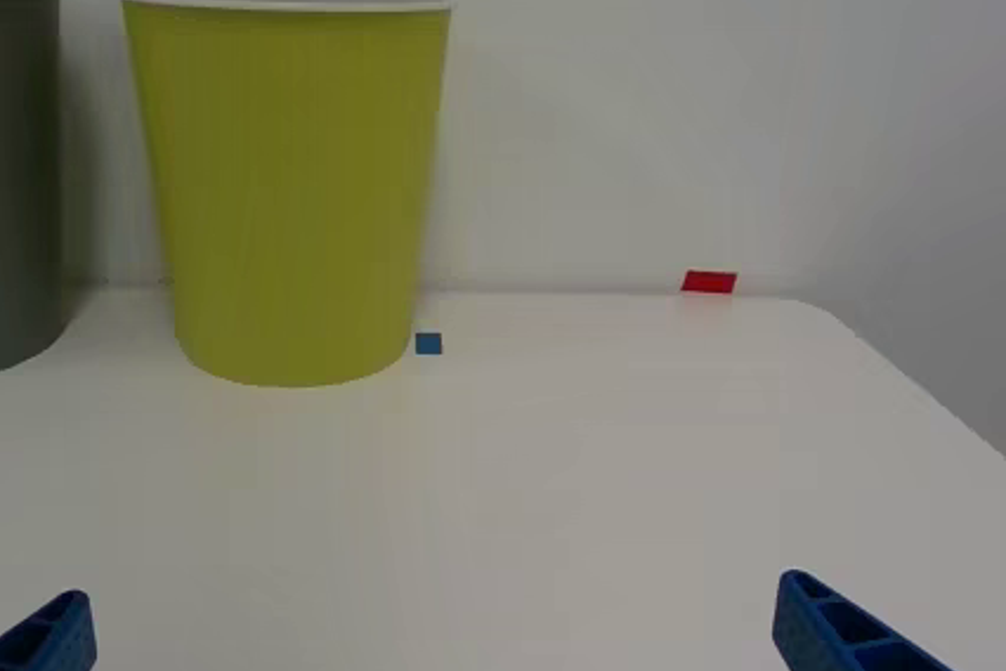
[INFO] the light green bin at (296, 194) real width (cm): 17.1
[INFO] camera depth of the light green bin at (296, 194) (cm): 52.6
